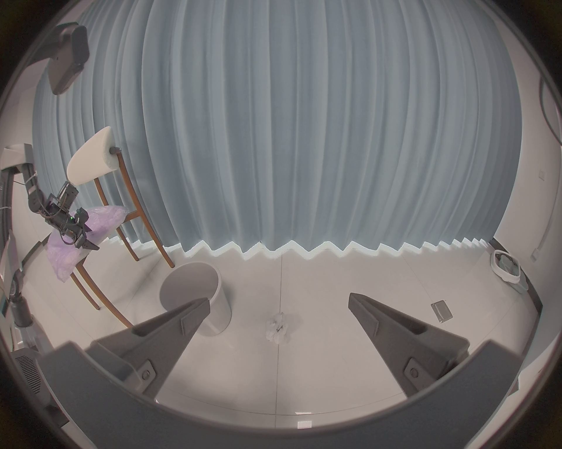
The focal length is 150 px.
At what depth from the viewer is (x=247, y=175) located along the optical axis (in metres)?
0.685

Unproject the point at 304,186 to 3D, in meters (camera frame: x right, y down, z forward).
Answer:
(0.114, -0.178, 0.683)

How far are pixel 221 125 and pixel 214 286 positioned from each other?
0.659 metres

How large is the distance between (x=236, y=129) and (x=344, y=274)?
844 mm

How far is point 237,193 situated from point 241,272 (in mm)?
405

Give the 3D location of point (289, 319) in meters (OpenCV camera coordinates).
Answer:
(0.037, 0.382, 0.559)

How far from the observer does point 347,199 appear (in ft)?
2.276

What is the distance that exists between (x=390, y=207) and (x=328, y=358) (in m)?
0.736

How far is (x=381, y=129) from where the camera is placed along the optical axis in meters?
0.489

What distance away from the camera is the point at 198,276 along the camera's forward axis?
1.774ft

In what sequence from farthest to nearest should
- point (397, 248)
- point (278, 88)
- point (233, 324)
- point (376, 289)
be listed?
1. point (397, 248)
2. point (376, 289)
3. point (233, 324)
4. point (278, 88)

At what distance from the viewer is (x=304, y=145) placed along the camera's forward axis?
58.9 centimetres

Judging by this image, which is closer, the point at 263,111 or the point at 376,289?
the point at 263,111

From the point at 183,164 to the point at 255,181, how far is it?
0.391 metres

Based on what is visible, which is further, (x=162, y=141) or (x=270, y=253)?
(x=270, y=253)

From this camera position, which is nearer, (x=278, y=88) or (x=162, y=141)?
(x=278, y=88)

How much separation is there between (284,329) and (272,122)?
30.02 inches

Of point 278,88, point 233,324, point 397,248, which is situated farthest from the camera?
point 397,248

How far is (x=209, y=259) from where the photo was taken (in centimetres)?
84.3

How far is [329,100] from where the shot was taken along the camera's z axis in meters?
0.452

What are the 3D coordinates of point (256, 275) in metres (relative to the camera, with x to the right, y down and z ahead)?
(-0.120, 0.253, 0.748)

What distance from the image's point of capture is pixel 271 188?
2.125 ft

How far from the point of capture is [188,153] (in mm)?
575
